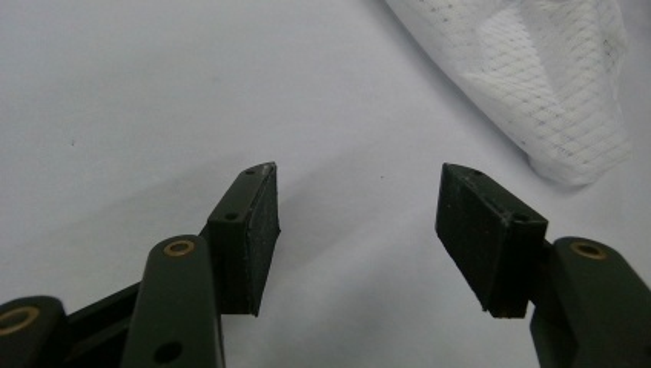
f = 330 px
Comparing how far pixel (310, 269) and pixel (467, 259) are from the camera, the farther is pixel (310, 269).
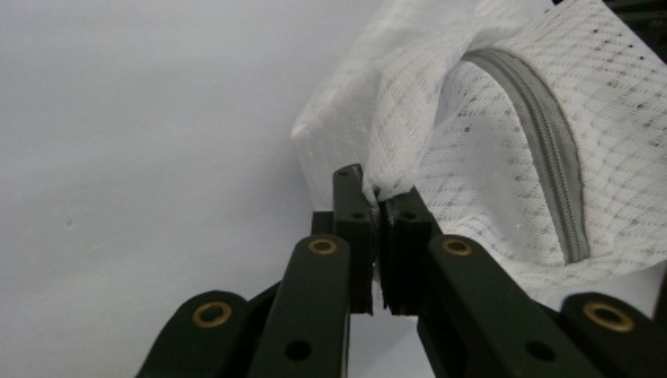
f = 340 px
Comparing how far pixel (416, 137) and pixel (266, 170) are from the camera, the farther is pixel (266, 170).
